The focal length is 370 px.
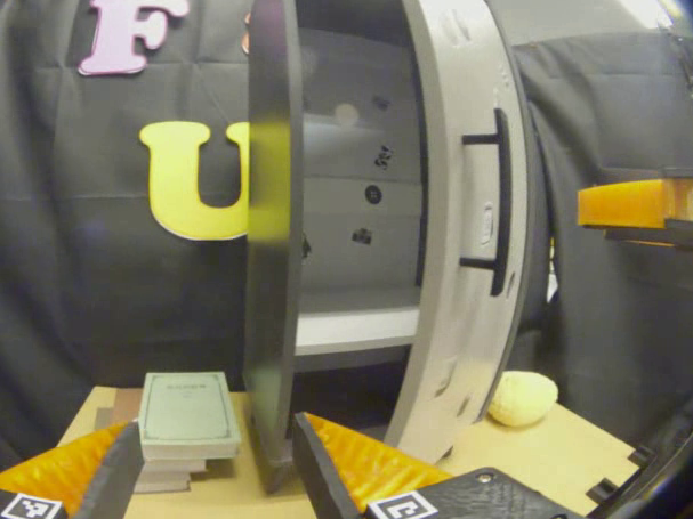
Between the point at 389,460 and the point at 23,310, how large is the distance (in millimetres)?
885

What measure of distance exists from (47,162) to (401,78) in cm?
83.0

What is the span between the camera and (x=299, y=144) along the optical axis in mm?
365

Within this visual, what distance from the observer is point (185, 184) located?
0.727 meters

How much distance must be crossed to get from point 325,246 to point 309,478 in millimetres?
605

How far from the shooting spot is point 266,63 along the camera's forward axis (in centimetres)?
41.8

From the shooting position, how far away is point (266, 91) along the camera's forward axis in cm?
43.4

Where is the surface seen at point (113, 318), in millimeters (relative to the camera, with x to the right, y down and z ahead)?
(-519, 165, 701)

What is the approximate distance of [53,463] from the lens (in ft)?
0.260

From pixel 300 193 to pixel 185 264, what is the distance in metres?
0.498

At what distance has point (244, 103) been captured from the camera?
0.770 meters

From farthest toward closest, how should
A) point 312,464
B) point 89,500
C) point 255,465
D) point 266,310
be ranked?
point 255,465, point 266,310, point 312,464, point 89,500

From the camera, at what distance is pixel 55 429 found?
26.05 inches

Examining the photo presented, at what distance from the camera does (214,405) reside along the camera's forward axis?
1.912 feet

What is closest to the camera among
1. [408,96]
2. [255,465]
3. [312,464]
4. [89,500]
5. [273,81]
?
[89,500]

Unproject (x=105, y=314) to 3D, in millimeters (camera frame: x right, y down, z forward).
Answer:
(-535, 153, 690)

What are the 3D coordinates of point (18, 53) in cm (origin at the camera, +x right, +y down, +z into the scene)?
(-72.6, -58.9, 47.3)

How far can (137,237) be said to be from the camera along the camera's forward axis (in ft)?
2.289

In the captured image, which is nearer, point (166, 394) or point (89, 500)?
point (89, 500)

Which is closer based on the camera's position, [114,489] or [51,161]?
[114,489]

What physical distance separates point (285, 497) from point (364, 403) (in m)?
0.241

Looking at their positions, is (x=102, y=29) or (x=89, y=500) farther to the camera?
(x=102, y=29)

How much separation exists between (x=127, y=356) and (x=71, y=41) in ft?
3.027
